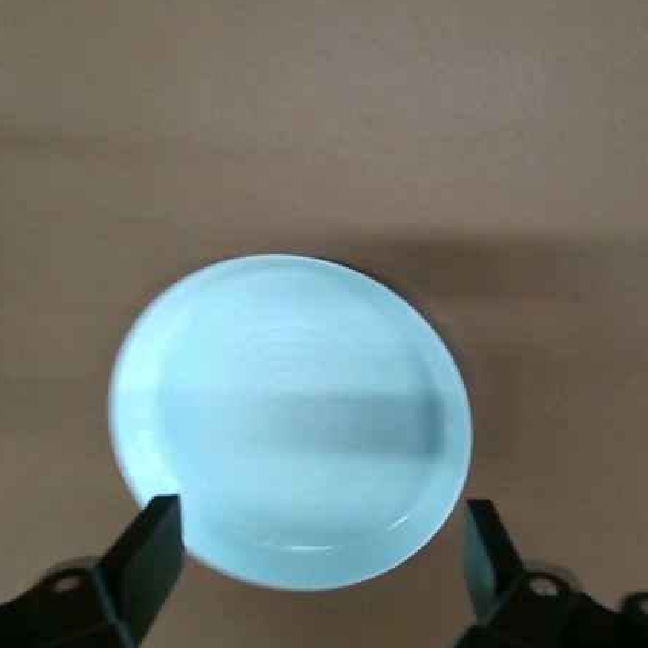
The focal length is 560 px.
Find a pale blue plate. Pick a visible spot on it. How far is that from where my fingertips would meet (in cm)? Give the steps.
Where the fingertips would meet: at (327, 519), depth ≈ 16.4 cm
Pale blue plate: at (285, 394), depth ≈ 29.4 cm
Ahead = object depth − fingertip depth = 29.4 − 16.4 = 13.0 cm
Right of the fingertips ≈ -3.1 cm
Down from the fingertips ≈ -1.9 cm
Straight-line distance = √(ahead² + right² + down²) = √(13.0² + (-3.1)² + (-1.9)²) = 13.5 cm
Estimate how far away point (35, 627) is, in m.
0.099
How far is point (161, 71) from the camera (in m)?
0.262
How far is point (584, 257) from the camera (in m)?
0.261
